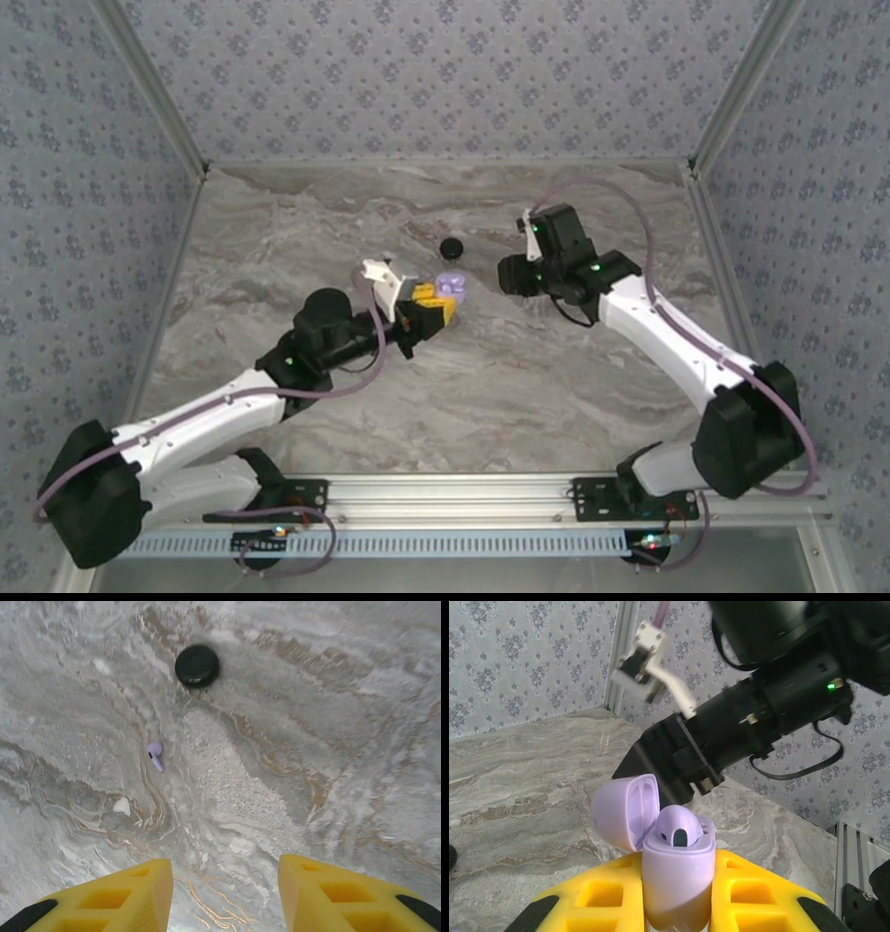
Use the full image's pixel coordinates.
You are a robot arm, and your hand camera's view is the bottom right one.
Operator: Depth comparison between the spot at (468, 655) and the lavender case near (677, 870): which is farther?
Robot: The spot at (468, 655) is further.
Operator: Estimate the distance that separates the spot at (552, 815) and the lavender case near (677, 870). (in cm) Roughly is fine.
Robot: That's roughly 41 cm.
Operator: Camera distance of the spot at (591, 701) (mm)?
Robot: I'd estimate 820 mm.
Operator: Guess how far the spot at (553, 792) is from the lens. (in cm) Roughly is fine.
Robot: Roughly 47 cm.
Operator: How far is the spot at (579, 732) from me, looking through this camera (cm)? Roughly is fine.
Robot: It's 66 cm away.
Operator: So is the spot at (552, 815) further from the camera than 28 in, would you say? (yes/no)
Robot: no
